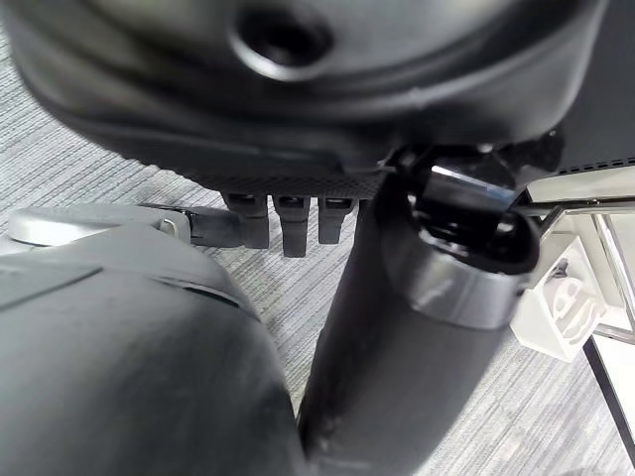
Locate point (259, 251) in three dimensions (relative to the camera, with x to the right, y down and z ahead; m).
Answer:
(-0.150, 0.005, 0.617)

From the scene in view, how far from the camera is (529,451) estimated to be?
3.293ft

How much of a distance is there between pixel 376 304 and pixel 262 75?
4.6 cm

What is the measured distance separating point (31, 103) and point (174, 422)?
0.636m

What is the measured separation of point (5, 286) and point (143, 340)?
6.6 centimetres

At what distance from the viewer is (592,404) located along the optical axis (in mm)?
1116

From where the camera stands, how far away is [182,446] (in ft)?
0.305

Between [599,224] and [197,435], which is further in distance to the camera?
[599,224]

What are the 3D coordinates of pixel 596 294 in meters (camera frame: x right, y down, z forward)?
(0.706, 0.121, 0.800)

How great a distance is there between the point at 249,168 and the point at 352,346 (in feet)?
0.152

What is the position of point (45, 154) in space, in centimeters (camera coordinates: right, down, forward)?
(-46.5, -15.3, 48.3)

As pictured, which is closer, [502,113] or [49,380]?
[502,113]

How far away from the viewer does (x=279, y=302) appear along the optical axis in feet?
2.116

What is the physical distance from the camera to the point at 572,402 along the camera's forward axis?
1069 millimetres

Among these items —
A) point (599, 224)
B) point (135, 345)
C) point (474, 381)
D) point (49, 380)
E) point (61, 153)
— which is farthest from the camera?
point (599, 224)

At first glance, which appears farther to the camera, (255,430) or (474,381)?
(255,430)

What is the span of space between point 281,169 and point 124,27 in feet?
0.110

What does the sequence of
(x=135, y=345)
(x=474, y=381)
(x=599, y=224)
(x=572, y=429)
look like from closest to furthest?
1. (x=474, y=381)
2. (x=135, y=345)
3. (x=599, y=224)
4. (x=572, y=429)

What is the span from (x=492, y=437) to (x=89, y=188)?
1219 mm

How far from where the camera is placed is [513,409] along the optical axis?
95.7 cm

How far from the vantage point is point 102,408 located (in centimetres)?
9.4

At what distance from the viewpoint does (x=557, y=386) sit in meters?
1.029

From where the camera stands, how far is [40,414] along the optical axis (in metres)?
0.086
